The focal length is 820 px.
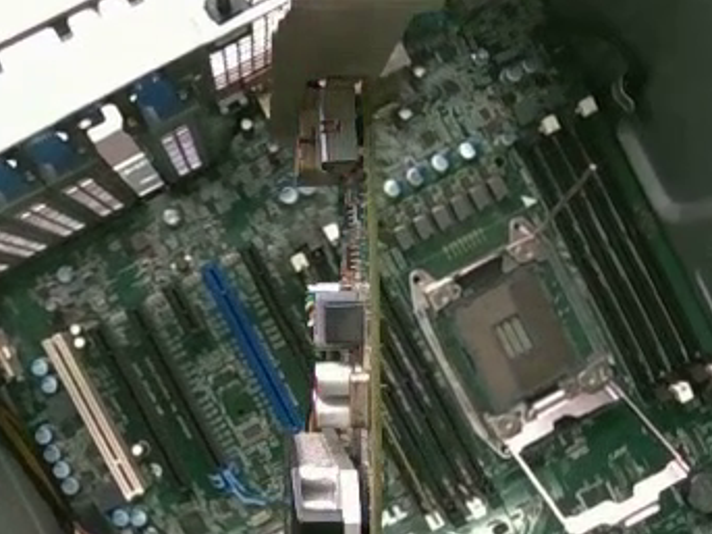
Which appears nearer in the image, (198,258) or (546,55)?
(198,258)

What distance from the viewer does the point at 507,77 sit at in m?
0.414

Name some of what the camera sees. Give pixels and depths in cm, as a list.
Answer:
- gpu [337,514]: 13.2 cm
- CPU socket [538,348]: 41.0 cm

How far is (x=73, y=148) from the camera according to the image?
0.285 m

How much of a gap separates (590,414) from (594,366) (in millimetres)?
24

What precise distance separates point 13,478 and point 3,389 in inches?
1.88

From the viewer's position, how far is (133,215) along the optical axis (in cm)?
39.3

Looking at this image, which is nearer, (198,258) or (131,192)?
(131,192)

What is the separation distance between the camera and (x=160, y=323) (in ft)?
1.282

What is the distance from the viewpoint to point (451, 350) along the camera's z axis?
1.329 feet

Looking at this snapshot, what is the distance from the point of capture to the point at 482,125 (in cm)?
41.5

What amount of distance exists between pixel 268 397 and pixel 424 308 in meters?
0.088

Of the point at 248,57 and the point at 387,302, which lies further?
the point at 387,302

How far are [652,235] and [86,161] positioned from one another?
278 millimetres

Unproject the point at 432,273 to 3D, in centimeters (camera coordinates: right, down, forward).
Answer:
(3.7, 0.4, 40.7)

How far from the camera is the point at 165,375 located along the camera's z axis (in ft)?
1.270

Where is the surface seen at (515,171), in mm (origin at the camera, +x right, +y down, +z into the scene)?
(78, -46, 415)

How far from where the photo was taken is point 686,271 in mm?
419
